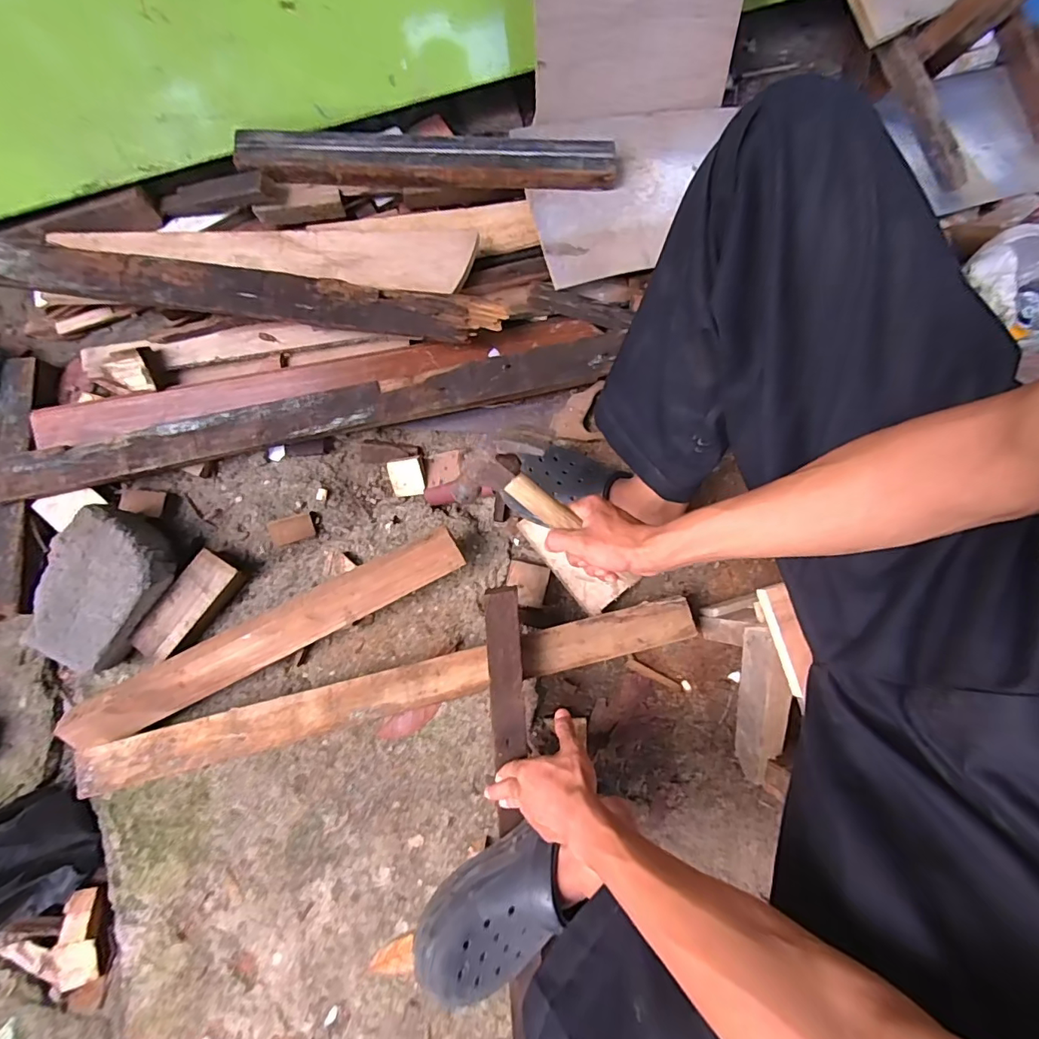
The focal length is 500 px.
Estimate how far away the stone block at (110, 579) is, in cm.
66.3
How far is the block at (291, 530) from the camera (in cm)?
74.6
